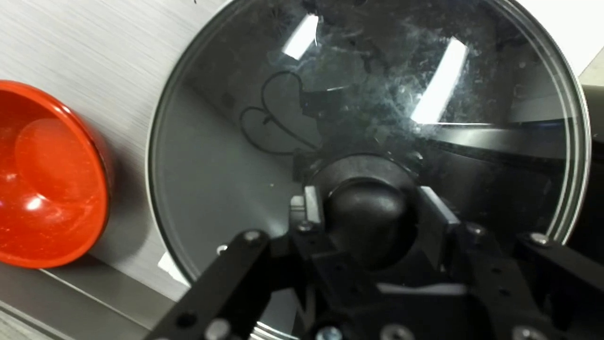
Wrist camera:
### Would the black knob at column 366, row 207 be more than 8 centimetres from the camera in this shot?
(A) No
(B) Yes
(B)

### What's the distance from my viewpoint to the red bowl at column 57, row 165?
(A) 33.4 centimetres
(B) 48.2 centimetres
(A)

### Tell me the distance from the camera to pixel column 73, row 167.
(A) 33.4 centimetres
(B) 52.7 centimetres
(A)

